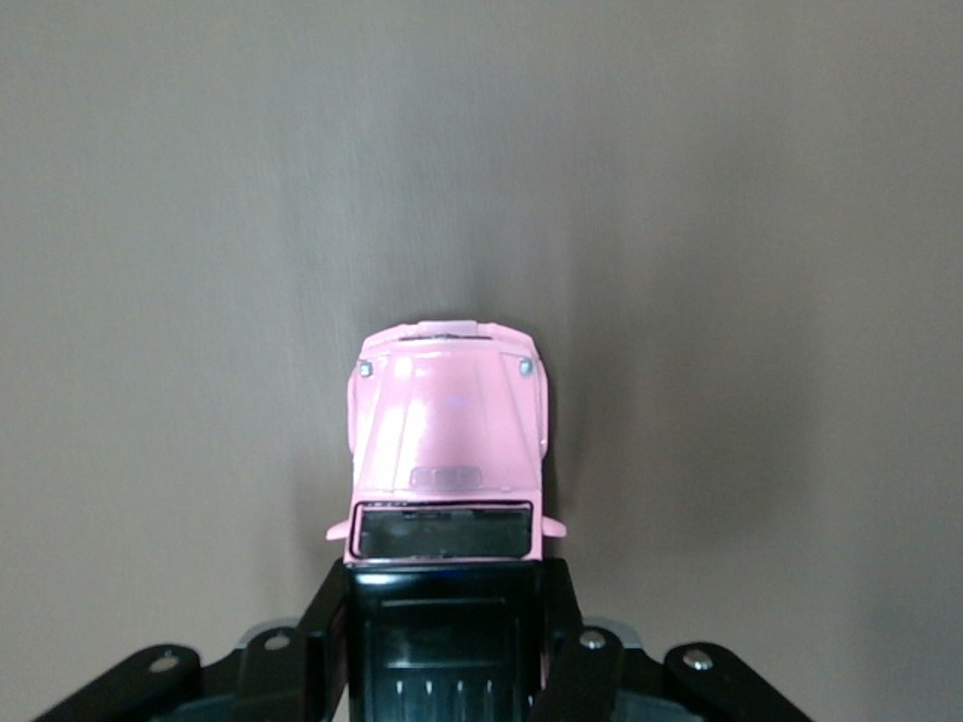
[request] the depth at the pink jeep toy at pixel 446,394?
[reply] 138 millimeters.
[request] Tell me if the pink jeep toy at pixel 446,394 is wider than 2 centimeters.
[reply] Yep.
